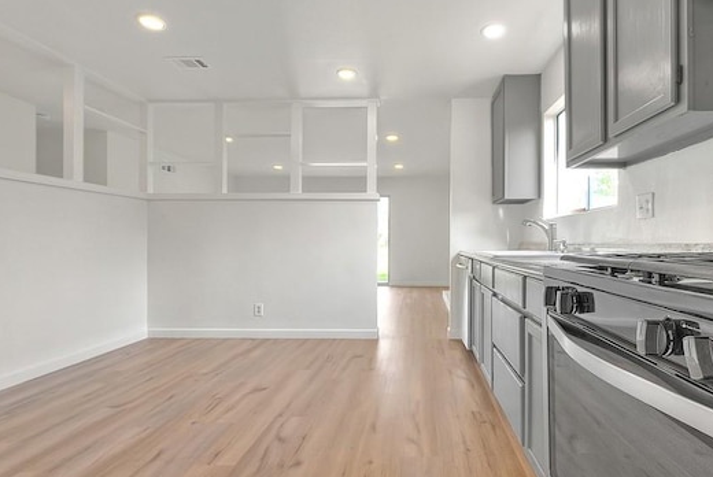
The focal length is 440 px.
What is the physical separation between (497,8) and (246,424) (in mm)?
2705

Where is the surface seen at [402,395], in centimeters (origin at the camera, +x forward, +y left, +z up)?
(270, -29, -96)

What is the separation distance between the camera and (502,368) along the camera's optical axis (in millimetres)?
2079

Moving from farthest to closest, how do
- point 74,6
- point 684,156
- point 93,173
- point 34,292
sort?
point 93,173 → point 34,292 → point 74,6 → point 684,156

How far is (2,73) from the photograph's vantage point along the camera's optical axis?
3.87 metres

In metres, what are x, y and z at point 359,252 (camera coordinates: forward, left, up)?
(4.40, -0.04, -0.14)

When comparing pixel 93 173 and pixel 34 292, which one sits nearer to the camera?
pixel 34 292

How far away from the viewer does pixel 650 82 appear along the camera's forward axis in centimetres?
130

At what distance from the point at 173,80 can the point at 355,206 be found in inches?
78.5

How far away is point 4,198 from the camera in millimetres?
3022

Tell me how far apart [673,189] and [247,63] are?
119 inches

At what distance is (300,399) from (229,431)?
517 mm

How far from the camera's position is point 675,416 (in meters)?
0.53

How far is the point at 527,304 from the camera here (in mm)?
1589

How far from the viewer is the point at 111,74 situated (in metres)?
3.85

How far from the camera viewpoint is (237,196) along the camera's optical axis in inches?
176

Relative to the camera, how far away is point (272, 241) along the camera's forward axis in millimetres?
4485

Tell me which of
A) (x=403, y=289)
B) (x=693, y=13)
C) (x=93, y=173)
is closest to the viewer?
(x=693, y=13)

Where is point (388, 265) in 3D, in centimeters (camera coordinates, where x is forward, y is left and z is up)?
(954, -72, -57)

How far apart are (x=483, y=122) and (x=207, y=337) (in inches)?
136

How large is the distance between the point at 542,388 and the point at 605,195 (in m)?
1.66

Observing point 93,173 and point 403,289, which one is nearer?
point 93,173

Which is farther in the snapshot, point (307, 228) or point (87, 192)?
point (307, 228)
